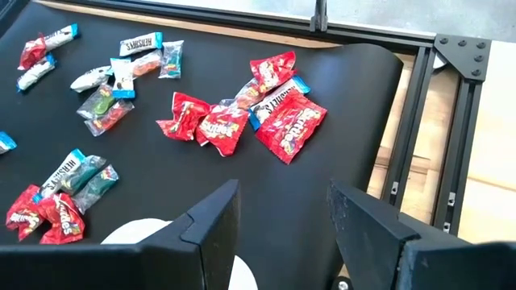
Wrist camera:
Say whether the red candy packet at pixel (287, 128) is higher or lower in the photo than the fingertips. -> higher
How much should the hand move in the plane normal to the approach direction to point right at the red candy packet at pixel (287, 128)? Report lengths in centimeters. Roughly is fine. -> right 2, then down 4
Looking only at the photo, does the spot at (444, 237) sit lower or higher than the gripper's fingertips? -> lower
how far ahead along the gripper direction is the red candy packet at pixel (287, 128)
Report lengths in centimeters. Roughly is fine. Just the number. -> 22
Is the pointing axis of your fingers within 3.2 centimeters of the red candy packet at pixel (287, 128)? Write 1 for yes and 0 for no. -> 0
